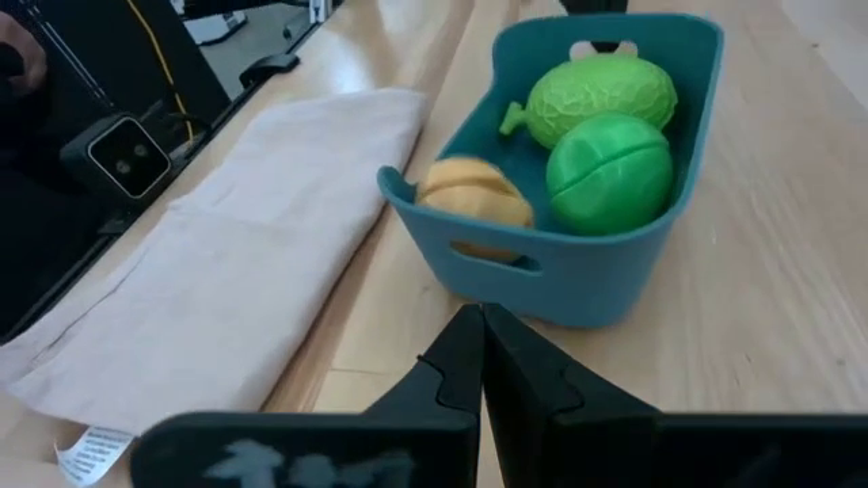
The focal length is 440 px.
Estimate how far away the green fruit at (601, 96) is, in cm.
21.0
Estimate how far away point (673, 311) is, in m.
0.164
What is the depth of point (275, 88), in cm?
39.0
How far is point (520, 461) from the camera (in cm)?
7.3
